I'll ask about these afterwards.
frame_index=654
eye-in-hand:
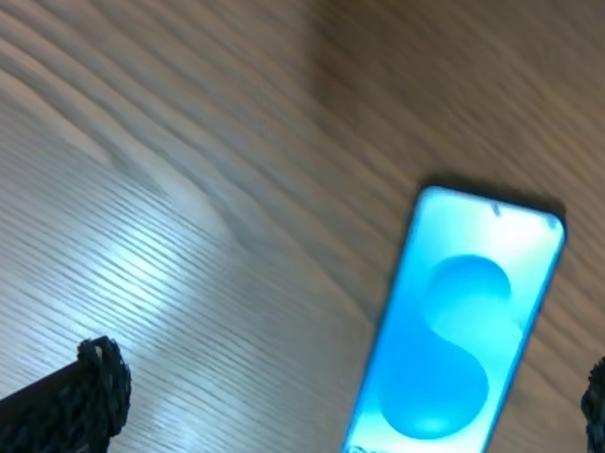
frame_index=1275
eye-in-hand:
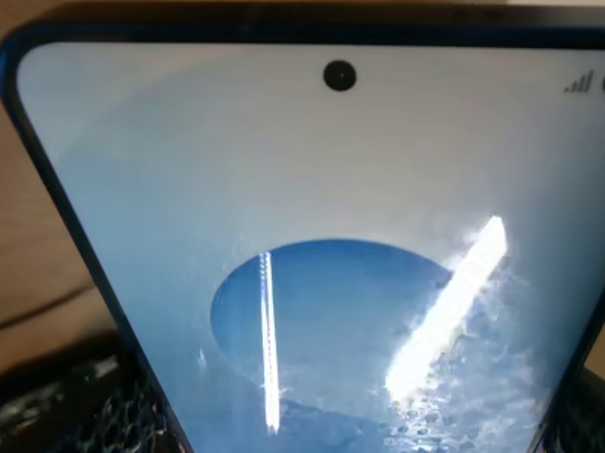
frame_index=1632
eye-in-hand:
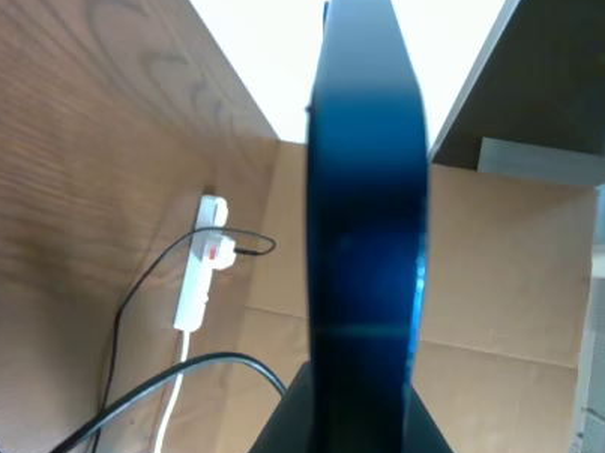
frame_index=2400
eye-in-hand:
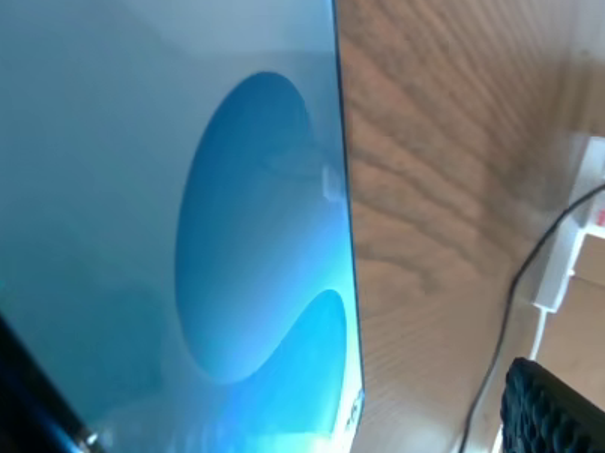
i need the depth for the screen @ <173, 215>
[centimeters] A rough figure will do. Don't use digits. nine centimetres
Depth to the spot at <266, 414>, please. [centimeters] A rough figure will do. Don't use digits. thirteen centimetres
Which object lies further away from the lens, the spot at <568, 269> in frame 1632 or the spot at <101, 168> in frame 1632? the spot at <568, 269> in frame 1632
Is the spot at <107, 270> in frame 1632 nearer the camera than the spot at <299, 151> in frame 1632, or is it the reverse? the spot at <107, 270> in frame 1632
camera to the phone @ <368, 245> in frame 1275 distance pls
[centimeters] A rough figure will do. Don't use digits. six centimetres
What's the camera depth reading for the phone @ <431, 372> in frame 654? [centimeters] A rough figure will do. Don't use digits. twenty-three centimetres
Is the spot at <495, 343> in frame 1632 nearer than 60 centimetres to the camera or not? no
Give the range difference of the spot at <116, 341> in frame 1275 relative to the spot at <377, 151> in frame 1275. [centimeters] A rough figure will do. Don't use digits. fifty-nine centimetres
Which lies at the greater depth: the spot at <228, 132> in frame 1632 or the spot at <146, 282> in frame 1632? the spot at <228, 132> in frame 1632
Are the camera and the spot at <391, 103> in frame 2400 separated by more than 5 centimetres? yes
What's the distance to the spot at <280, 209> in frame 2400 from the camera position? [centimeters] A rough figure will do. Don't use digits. eleven centimetres
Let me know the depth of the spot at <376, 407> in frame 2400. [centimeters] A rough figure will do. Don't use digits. twenty centimetres
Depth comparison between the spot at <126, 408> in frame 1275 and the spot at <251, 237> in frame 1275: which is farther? the spot at <126, 408> in frame 1275
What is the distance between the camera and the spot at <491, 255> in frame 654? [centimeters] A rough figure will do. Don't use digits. twenty-two centimetres
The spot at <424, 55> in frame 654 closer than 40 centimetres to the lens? yes
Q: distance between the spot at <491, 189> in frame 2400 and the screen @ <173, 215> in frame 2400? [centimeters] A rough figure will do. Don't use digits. nineteen centimetres
